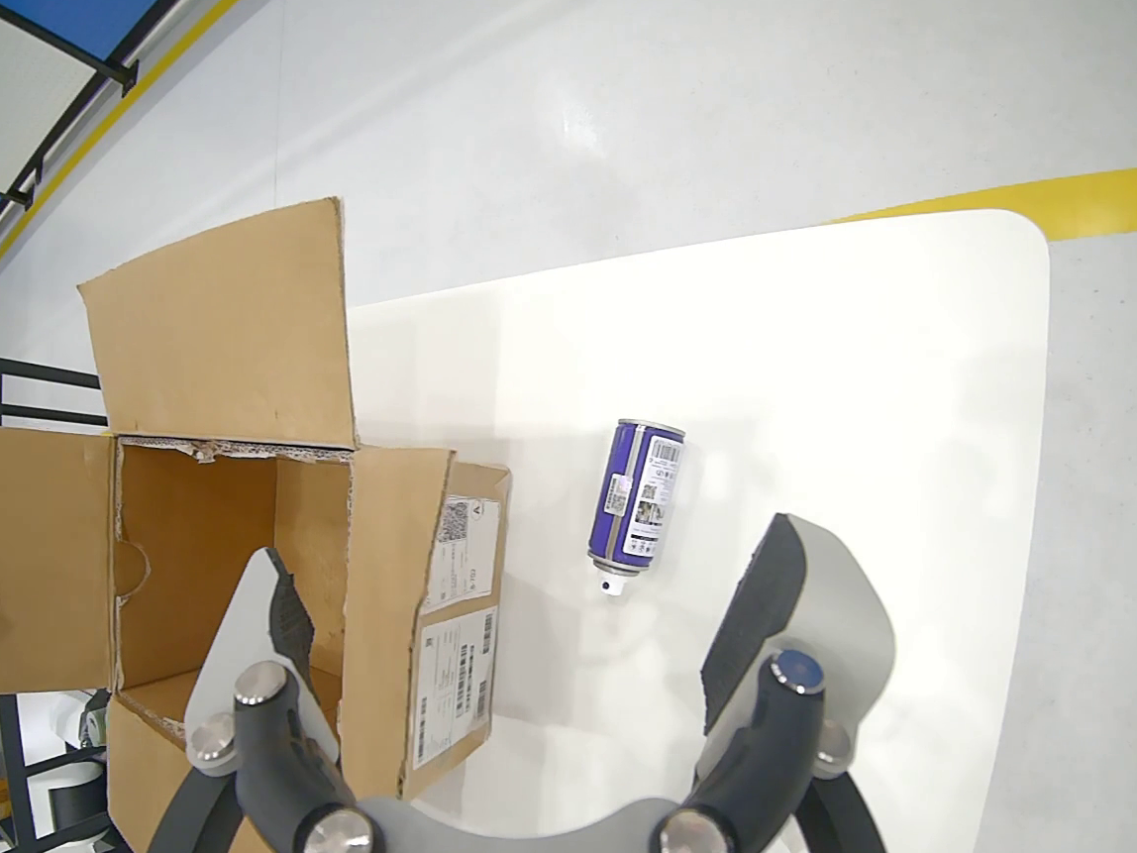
[request] Measure the width of the spray can at <638, 503> from the image. I need it in cm.
[reply] 4.5 centimeters.
[request] Estimate the actual length of the spray can at <638, 503>. I need it in cm.
[reply] 11.8 centimeters.
[request] Checking: how far is the spray can at <638, 503> from my camera right now? I need it in cm.
[reply] 30.1 centimeters.
